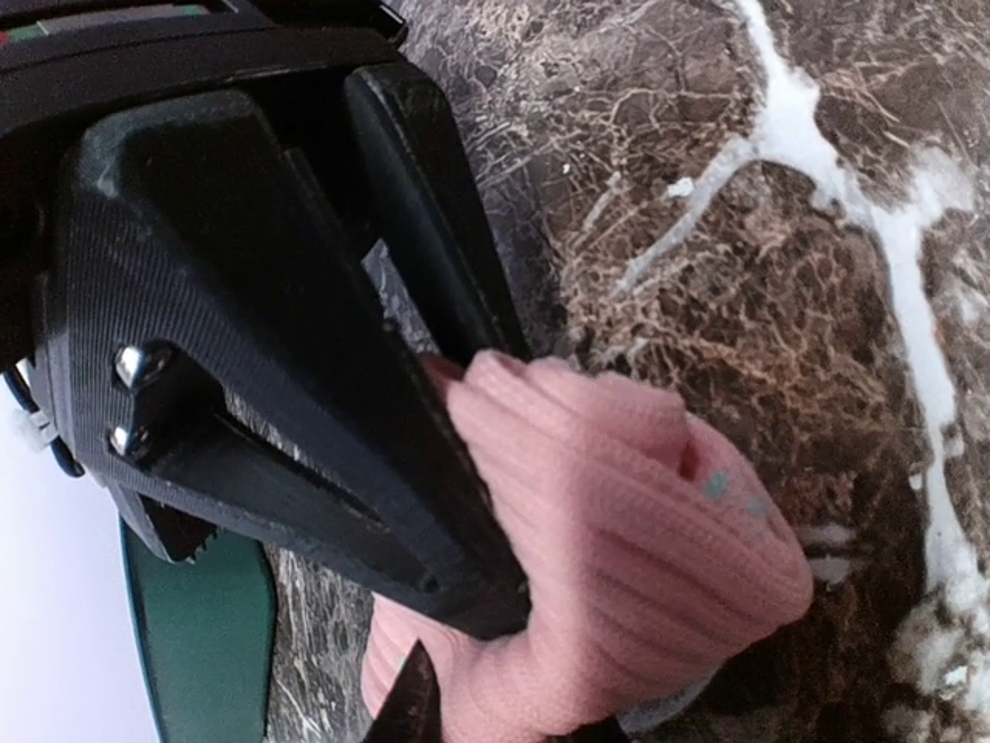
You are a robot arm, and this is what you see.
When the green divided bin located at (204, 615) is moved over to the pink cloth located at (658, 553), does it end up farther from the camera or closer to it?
closer
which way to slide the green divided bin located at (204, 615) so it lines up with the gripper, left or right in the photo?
right
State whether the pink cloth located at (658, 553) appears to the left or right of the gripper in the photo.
right
